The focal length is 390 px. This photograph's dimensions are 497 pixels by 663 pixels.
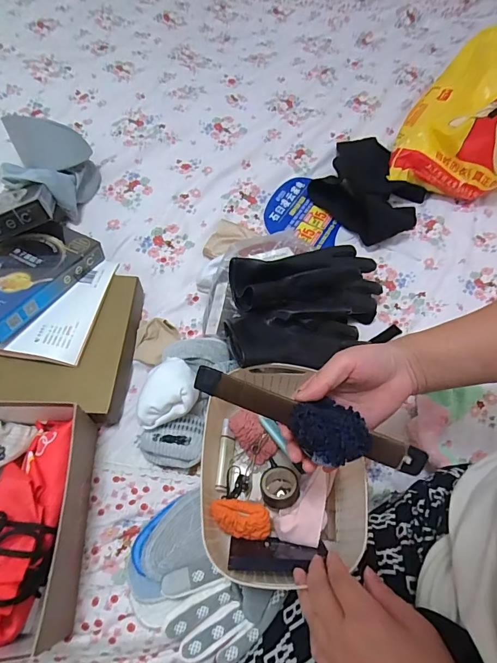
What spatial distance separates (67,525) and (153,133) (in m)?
0.664

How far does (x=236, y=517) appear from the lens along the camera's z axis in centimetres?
40.5

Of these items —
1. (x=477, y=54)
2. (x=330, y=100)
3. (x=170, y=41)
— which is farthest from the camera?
(x=170, y=41)

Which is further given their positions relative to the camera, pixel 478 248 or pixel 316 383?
pixel 478 248

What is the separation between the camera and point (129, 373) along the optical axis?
538 mm

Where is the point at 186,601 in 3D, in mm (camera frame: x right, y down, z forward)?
(-63, 274, 398)

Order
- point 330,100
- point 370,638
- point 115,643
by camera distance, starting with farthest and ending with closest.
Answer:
point 330,100
point 115,643
point 370,638

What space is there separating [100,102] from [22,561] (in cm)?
81.4

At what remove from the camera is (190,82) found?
2.806ft

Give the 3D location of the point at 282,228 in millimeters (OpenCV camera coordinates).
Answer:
(57, -176, 667)

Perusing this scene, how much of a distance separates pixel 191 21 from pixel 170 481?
1166 mm

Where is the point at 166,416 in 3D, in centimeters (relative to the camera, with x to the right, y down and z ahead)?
(-9.7, 10.0, 46.3)

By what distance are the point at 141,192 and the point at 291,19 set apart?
2.581ft

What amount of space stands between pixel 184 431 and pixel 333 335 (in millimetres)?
228

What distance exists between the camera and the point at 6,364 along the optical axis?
0.496 metres

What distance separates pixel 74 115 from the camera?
783mm

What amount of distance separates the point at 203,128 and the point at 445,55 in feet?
2.230

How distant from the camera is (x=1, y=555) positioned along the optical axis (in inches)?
13.96

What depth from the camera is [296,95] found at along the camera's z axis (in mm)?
862

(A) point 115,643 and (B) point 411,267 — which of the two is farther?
(B) point 411,267

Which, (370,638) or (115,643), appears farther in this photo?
(115,643)

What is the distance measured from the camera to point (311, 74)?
2.990ft

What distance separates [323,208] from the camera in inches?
27.46
